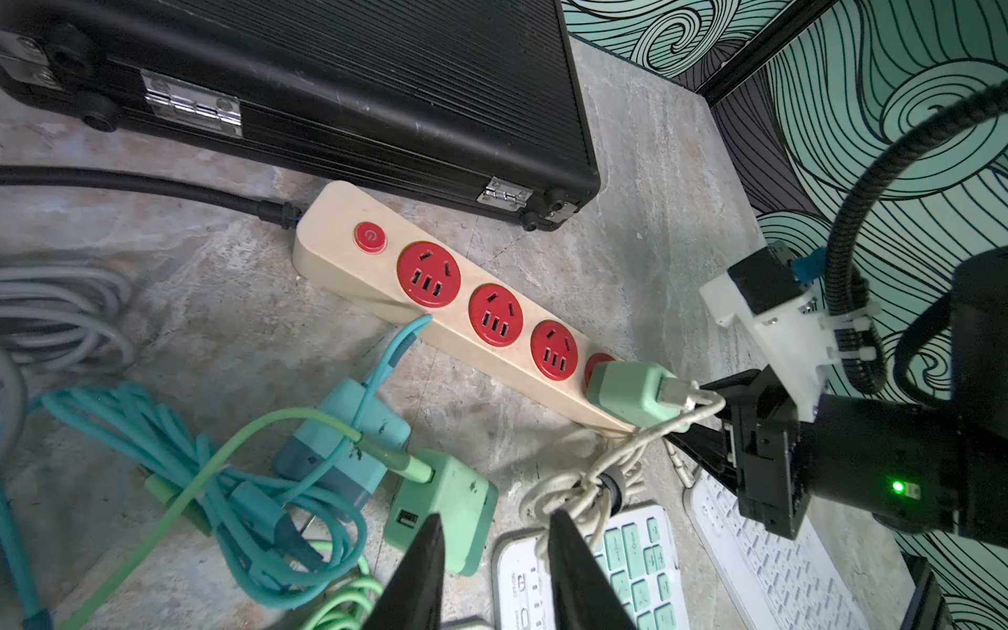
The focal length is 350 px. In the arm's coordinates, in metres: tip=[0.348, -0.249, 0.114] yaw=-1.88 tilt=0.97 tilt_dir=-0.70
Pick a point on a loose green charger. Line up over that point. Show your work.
Loose green charger: pixel (452, 507)
Going straight down, the gripper lands at: (415, 506)
Gap right in the picture ≈ 0.015 m
Gap up in the picture ≈ -0.001 m
Picture right, in the arm's axes = (cos(yaw), sin(yaw)) = (cos(-1.88), sin(-1.88)) = (-0.304, -0.953)
Picture up, in the arm's axes = (-sin(yaw), cos(yaw)) = (0.953, -0.304)
Move = gap right × picture right + gap up × picture up = 0.015 × (-0.304, -0.953) + (-0.001) × (0.953, -0.304) = (-0.006, -0.014) m
New position = tip + move = (0.348, -0.249) + (-0.006, -0.014) = (0.342, -0.263) m
Distance to move = √((-0.006)² + (-0.014)²) = 0.015 m
Lined up before moving (within 0.02 m)? 0.015 < 0.02, so yes
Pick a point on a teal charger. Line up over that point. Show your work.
Teal charger: pixel (363, 471)
Going straight down, the gripper lands at: (415, 506)
Gap right in the picture ≈ -0.023 m
Gap up in the picture ≈ 0.014 m
Picture right, in the arm's axes = (cos(yaw), sin(yaw)) = (cos(-1.88), sin(-1.88)) = (-0.304, -0.953)
Picture up, in the arm's axes = (-sin(yaw), cos(yaw)) = (0.953, -0.304)
Move = gap right × picture right + gap up × picture up = -0.023 × (-0.304, -0.953) + 0.014 × (0.953, -0.304) = (0.020, 0.018) m
New position = tip + move = (0.348, -0.249) + (0.020, 0.018) = (0.368, -0.231) m
Distance to move = √(0.020² + 0.018²) = 0.027 m
Lined up before moving (within 0.02 m)? 0.027 ≥ 0.02, so no
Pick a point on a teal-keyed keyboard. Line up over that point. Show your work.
Teal-keyed keyboard: pixel (632, 552)
Going straight down, the gripper lands at: (415, 506)
Gap right in the picture ≈ 0.161 m
Gap up in the picture ≈ -0.033 m
Picture right, in the arm's axes = (cos(yaw), sin(yaw)) = (cos(-1.88), sin(-1.88)) = (-0.304, -0.953)
Picture up, in the arm's axes = (-sin(yaw), cos(yaw)) = (0.953, -0.304)
Move = gap right × picture right + gap up × picture up = 0.161 × (-0.304, -0.953) + (-0.033) × (0.953, -0.304) = (-0.080, -0.143) m
New position = tip + move = (0.348, -0.249) + (-0.080, -0.143) = (0.268, -0.392) m
Distance to move = √((-0.080)² + (-0.143)²) = 0.164 m
Lined up before moving (within 0.02 m)? 0.164 ≥ 0.02, so no
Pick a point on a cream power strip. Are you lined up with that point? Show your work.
Cream power strip: pixel (437, 306)
Going straight down, the gripper lands at: (415, 506)
Gap right in the picture ≈ 0.003 m
Gap up in the picture ≈ 0.091 m
Picture right, in the arm's axes = (cos(yaw), sin(yaw)) = (cos(-1.88), sin(-1.88)) = (-0.304, -0.953)
Picture up, in the arm's axes = (-sin(yaw), cos(yaw)) = (0.953, -0.304)
Move = gap right × picture right + gap up × picture up = 0.003 × (-0.304, -0.953) + 0.091 × (0.953, -0.304) = (0.086, -0.031) m
New position = tip + move = (0.348, -0.249) + (0.086, -0.031) = (0.434, -0.280) m
Distance to move = √(0.086² + (-0.031)²) = 0.091 m
Lined up (within 0.02 m)? 0.091 ≥ 0.02, so no
